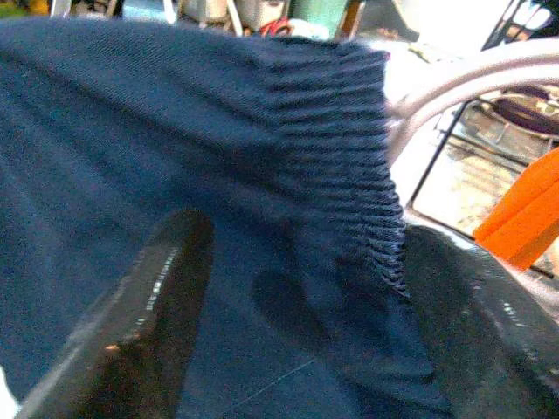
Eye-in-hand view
The distance between the lens and the surface at (286, 291) is 13 centimetres.
distance from the surface at (132, 84) to the surface at (489, 298) is roughly 10 centimetres
From the look of it, the surface at (201, 101) is 10 centimetres from the camera.
Out of the surface at (489, 298) and the surface at (132, 84), the one further from the camera is the surface at (132, 84).
The depth of the surface at (211, 145) is 10 centimetres.
The distance from the camera to the surface at (277, 87) is 9 centimetres.
The distance of the surface at (211, 145) from the surface at (115, 82) is about 3 centimetres.
The surface at (115, 82) lies at roughly 10 centimetres from the camera.
